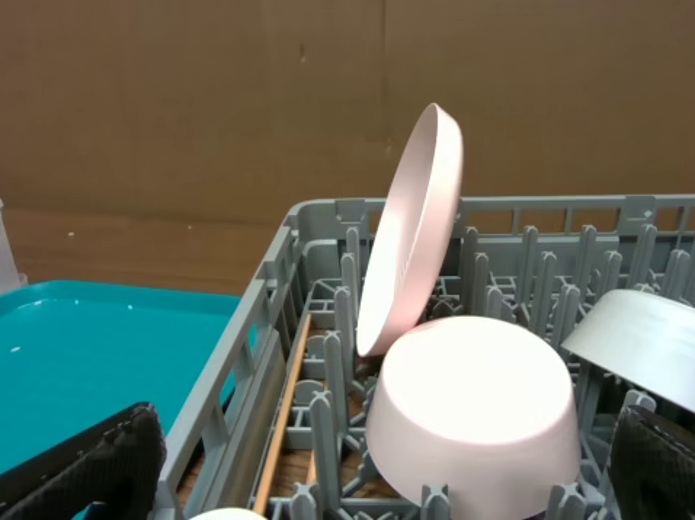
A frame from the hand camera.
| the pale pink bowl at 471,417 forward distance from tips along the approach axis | 3.8 inches |
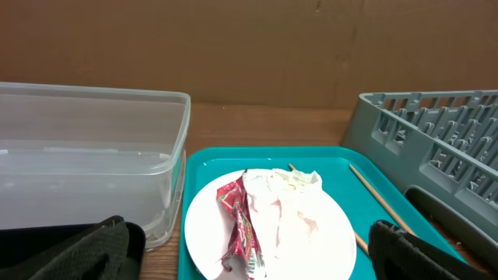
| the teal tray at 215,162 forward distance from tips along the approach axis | 10.8 inches |
